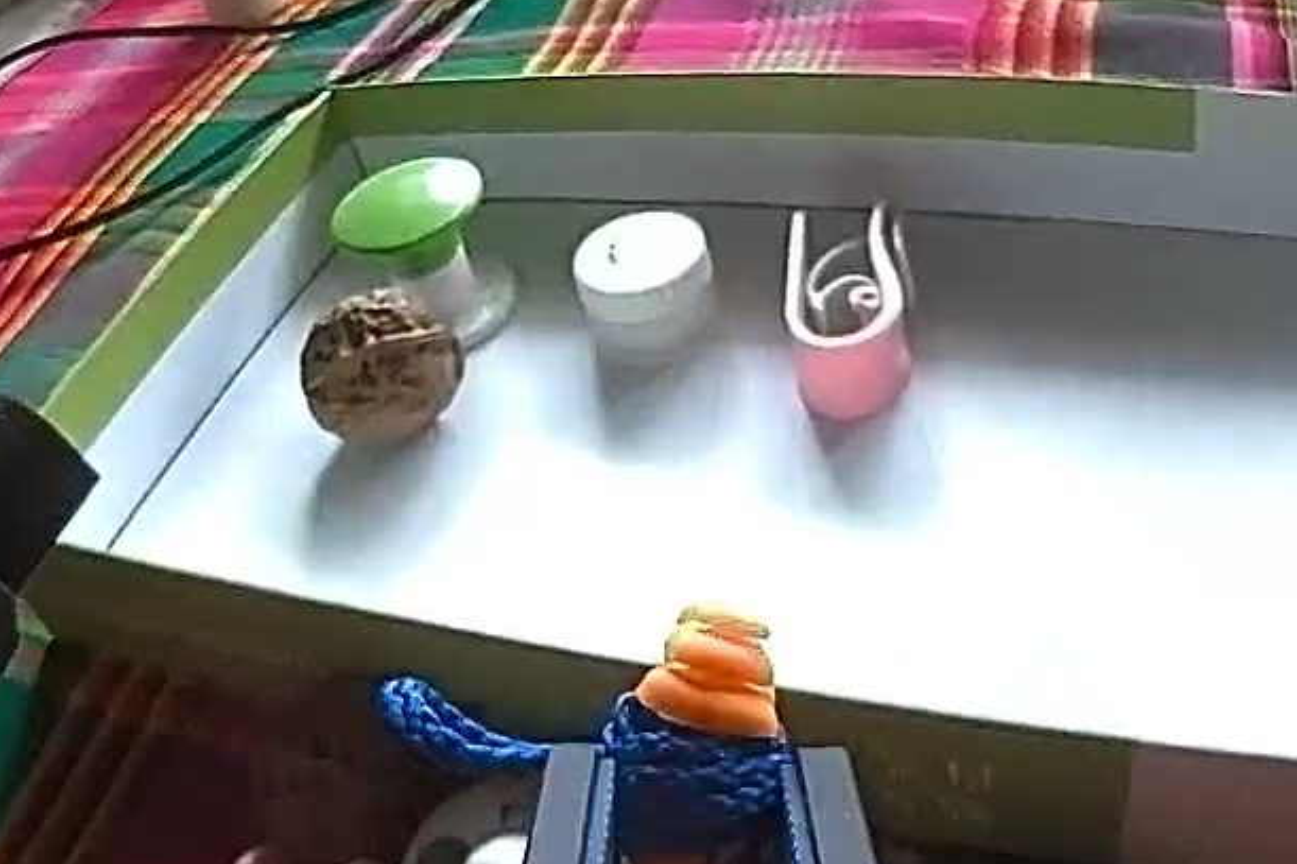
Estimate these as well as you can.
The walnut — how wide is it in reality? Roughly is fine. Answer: 3 cm
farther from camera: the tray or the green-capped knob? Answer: the green-capped knob
